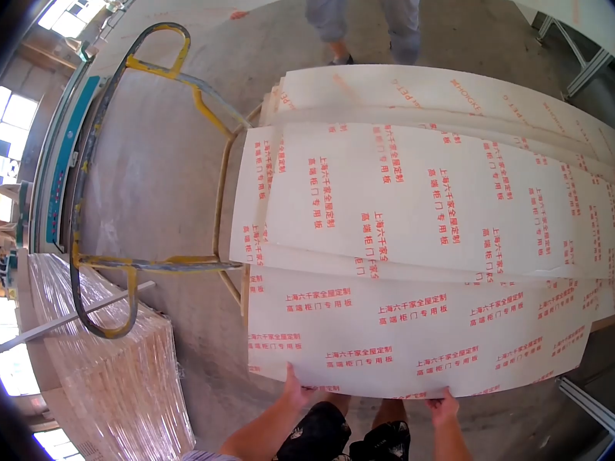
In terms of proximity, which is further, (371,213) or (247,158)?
(247,158)

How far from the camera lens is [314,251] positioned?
0.571 metres

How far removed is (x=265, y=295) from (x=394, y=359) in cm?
39.7

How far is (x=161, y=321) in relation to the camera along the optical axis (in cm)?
115.6

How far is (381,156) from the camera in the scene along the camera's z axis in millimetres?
521

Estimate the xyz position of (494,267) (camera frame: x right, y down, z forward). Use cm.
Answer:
(43.6, 9.3, 42.0)

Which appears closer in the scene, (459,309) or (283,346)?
(459,309)

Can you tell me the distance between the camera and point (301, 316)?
609 mm

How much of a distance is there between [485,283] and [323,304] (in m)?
0.421

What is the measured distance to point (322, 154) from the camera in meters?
0.567

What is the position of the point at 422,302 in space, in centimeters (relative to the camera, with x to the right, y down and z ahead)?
(28.2, 18.3, 51.6)

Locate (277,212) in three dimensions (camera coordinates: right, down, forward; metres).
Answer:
(-0.076, -0.045, 0.595)

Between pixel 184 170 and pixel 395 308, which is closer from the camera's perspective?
pixel 395 308

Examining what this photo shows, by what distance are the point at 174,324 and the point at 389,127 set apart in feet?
5.070

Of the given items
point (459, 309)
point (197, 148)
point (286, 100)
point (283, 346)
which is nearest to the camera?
point (459, 309)

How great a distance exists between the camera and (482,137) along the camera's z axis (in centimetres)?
44.8

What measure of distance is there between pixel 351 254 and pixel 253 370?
491 millimetres

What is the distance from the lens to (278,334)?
625mm

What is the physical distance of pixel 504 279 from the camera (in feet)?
1.398

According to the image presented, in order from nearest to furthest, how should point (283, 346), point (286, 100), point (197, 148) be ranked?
point (283, 346) → point (286, 100) → point (197, 148)

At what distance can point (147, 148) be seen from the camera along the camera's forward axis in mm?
1326

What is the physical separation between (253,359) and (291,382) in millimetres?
164

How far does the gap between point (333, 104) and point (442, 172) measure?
0.379 metres
